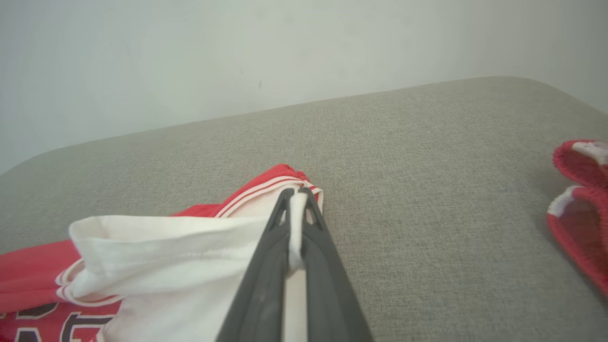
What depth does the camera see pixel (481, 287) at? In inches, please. 5.3in
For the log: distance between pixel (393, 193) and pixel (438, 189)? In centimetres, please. 3.6cm
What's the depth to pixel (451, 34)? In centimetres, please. 45.0cm
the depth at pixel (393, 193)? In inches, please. 7.7in
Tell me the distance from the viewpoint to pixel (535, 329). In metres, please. 0.117m
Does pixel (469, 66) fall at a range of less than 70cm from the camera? yes
